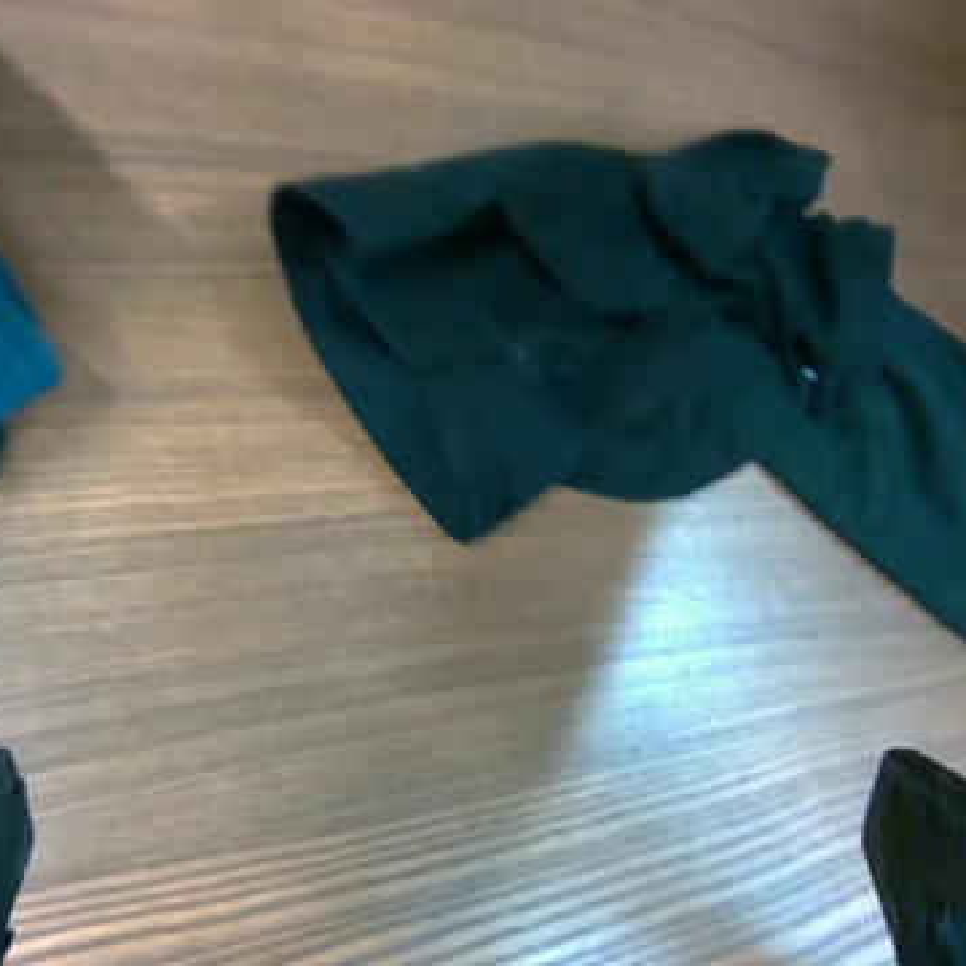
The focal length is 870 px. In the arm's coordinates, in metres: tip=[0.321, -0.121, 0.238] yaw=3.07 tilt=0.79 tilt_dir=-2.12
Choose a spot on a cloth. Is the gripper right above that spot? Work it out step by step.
Cloth: pixel (599, 326)
Going straight down, the gripper lands at: (160, 715)
Error right in the image ≈ 0.194 m
Error up in the image ≈ 0.185 m
Image right, in the arm's axes = (cos(yaw), sin(yaw)) = (cos(3.07), sin(3.07)) = (-0.997, 0.072)
Image up, in the arm's axes = (-sin(yaw), cos(yaw)) = (-0.072, -0.997)
Move = error right × image right + error up × image up = 0.194 × (-0.997, 0.072) + 0.185 × (-0.072, -0.997) = (-0.207, -0.170) m
Goal = tip + move = (0.321, -0.121) + (-0.207, -0.170) = (0.114, -0.291) m
Length of the move = √((-0.207)² + (-0.170)²) = 0.268 m
Lined up (within 0.02 m)? 0.268 ≥ 0.02, so no
